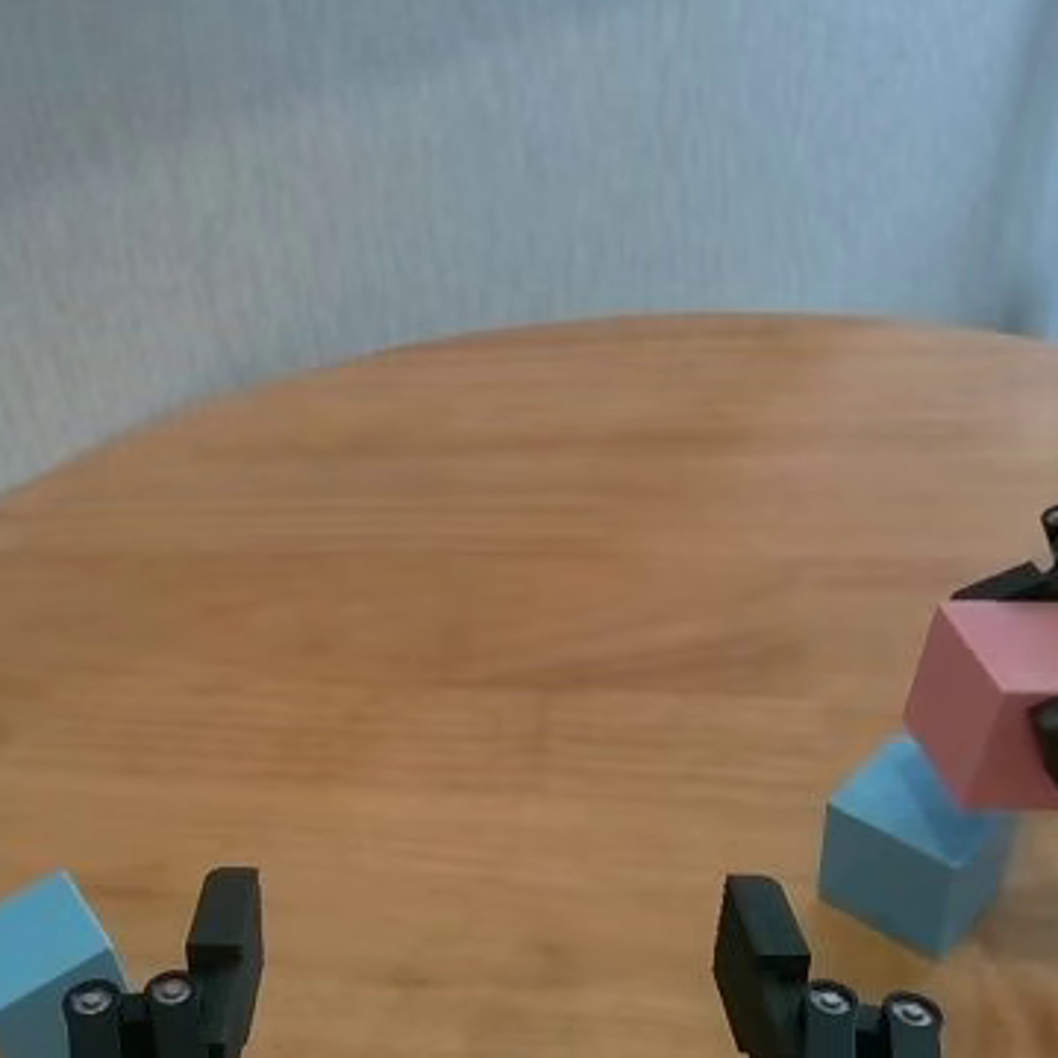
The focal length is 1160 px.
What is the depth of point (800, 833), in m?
0.286
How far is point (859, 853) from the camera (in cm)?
25.2
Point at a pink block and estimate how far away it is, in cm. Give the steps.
Pixel: (997, 659)
Edges: (1013, 806), (1026, 604)
Apparent size = sqrt((1026 - 1013)^2 + (806 - 604)^2) = 202 px
Real size ≈ 4.1 cm
Depth = focal length * real size / apparent size = 1160 * 4.1 / 202 = 23.5 cm
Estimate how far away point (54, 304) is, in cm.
50.4
